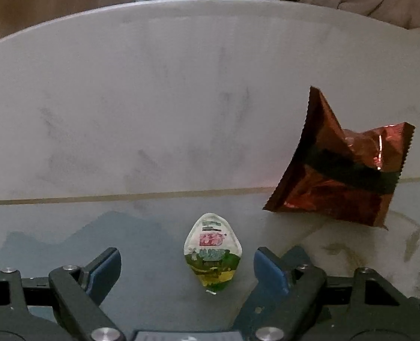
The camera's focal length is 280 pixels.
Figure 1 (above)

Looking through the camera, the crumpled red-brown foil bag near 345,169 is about 16 centimetres away.
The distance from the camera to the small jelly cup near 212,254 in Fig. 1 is 17 centimetres.
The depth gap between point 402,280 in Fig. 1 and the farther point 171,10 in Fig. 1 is 4 centimetres.
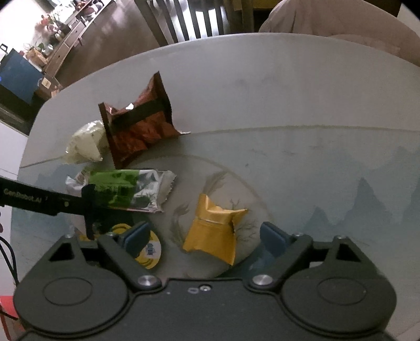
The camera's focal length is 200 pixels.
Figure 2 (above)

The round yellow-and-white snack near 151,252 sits 19 centimetres from the camera.
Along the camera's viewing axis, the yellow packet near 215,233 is 17 centimetres out.
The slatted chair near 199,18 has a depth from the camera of 146 centimetres.
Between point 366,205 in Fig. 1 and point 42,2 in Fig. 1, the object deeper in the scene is point 42,2 in Fig. 1.
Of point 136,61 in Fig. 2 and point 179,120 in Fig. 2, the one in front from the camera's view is point 179,120 in Fig. 2.
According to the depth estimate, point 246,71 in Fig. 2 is 23 centimetres from the camera.
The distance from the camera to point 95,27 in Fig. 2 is 202 centimetres.
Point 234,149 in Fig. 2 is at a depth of 21 centimetres.
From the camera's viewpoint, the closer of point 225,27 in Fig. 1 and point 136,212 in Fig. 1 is point 136,212 in Fig. 1.
